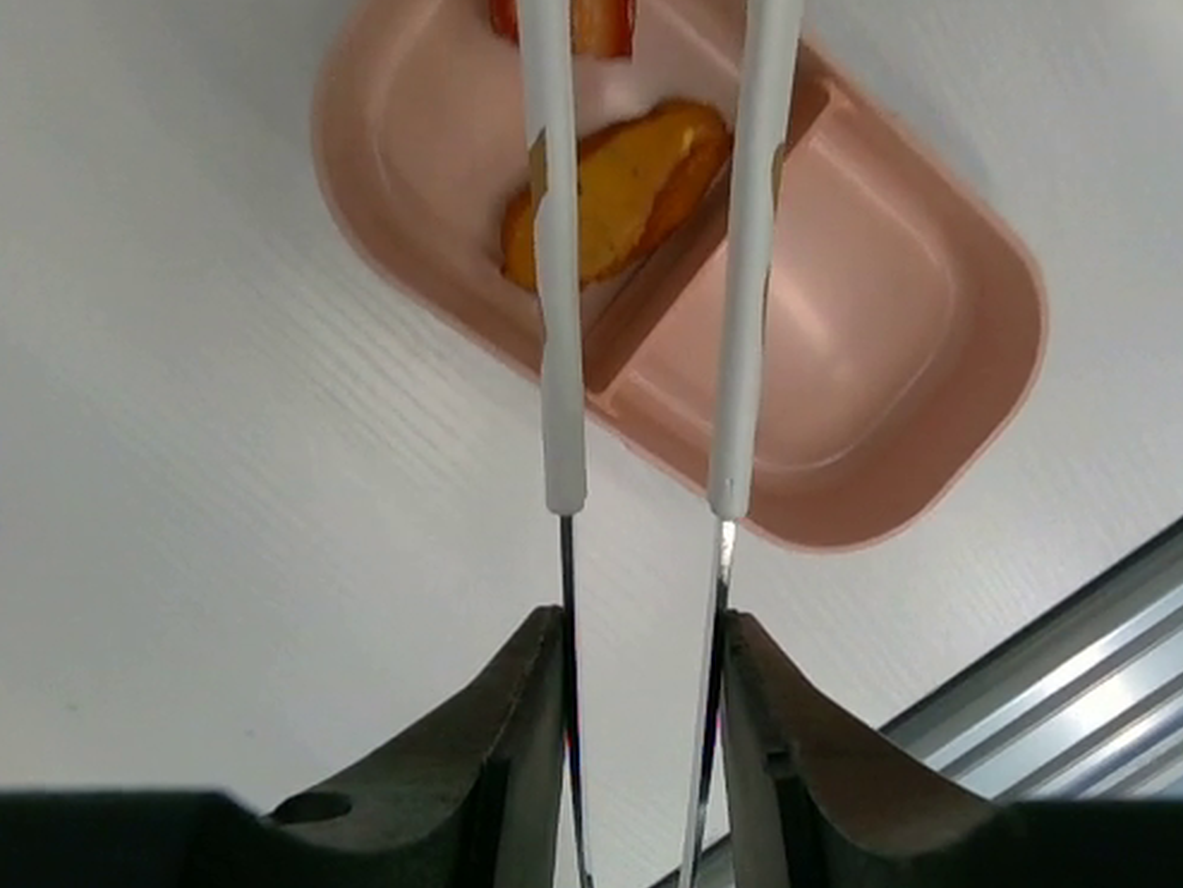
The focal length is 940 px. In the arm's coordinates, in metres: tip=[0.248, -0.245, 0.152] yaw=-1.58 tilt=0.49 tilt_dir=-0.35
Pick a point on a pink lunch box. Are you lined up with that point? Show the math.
Pink lunch box: pixel (872, 331)
Spot straight below the gripper: (588, 431)
Offset right in the image ≈ 0.089 m
Offset up in the image ≈ 0.015 m
Image right, in the arm's axes = (cos(yaw), sin(yaw)) = (cos(-1.58), sin(-1.58)) = (-0.009, -1.000)
Image up, in the arm's axes = (-sin(yaw), cos(yaw)) = (1.000, -0.009)
Move = offset right × image right + offset up × image up = 0.089 × (-0.009, -1.000) + 0.015 × (1.000, -0.009) = (0.014, -0.089) m
New position = tip + move = (0.248, -0.245) + (0.014, -0.089) = (0.262, -0.334) m
Length of the move = √(0.014² + (-0.089)²) = 0.090 m
Lined up (within 0.02 m)? 0.090 ≥ 0.02, so no
